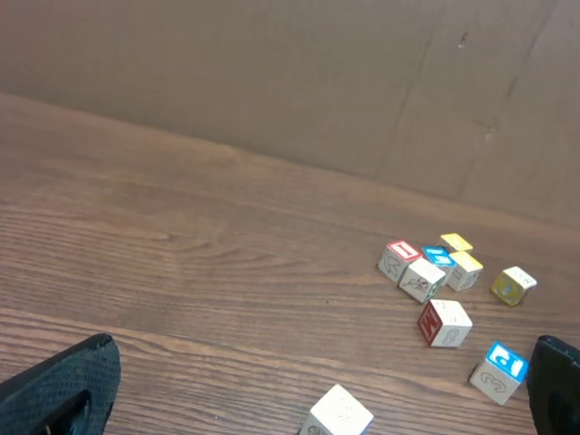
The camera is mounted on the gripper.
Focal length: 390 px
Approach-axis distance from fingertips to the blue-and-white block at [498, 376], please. about 14.9 cm
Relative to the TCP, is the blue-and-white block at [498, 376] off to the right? yes
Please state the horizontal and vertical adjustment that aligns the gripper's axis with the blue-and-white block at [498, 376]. 14.1 cm right and 17.2 cm down
